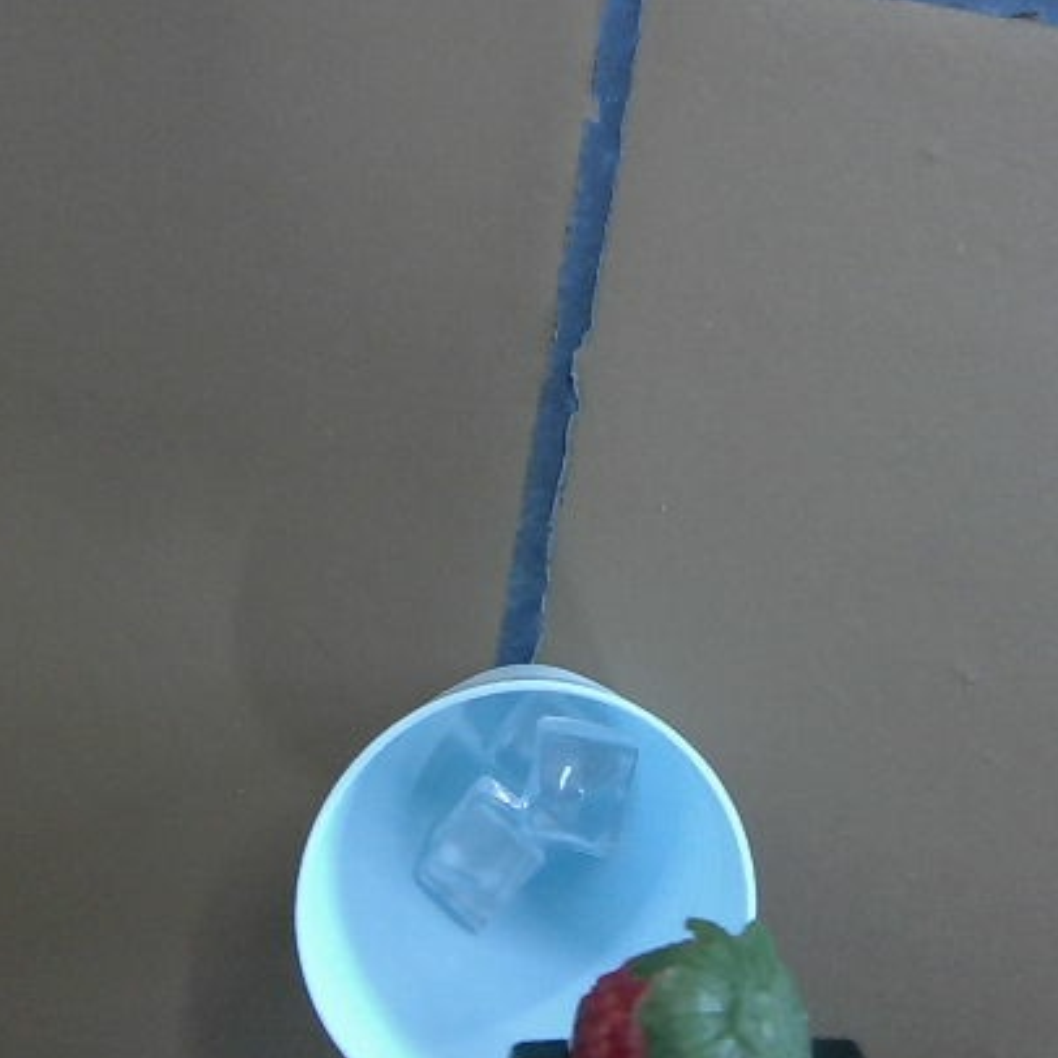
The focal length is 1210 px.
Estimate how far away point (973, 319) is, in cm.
29.3
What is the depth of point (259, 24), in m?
0.284
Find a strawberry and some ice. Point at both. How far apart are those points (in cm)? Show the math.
Strawberry: pixel (684, 1022), depth ≈ 14.7 cm
Ice: pixel (543, 798), depth ≈ 27.4 cm
Difference in the image plane ≈ 2.4 cm
Depth difference = 27.4 - 14.7 = 12.7 cm
Total distance = √(difference in the image plane² + depth difference²) = √(2.4² + 12.7²) = 12.9 cm
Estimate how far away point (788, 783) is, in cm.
28.9
